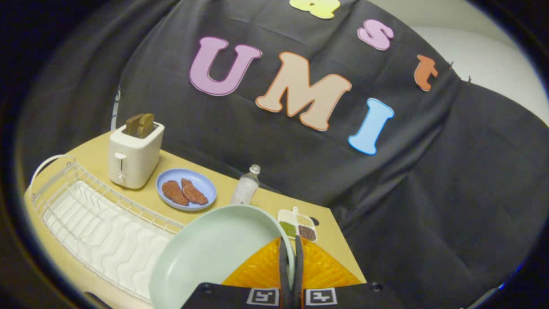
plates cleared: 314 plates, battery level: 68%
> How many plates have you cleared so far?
314 plates
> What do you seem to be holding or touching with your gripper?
A pale green round pan or dish
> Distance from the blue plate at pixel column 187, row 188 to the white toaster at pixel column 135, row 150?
9.5 inches
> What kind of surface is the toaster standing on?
A pale yellow tabletop
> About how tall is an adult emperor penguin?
An adult emperor penguin is a little over one metre tall.
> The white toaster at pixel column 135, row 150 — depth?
15.9 inches
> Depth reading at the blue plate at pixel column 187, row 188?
22.4 inches
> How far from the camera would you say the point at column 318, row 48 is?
27.4 inches
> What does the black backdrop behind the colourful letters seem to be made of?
It seems to be made of fabric.
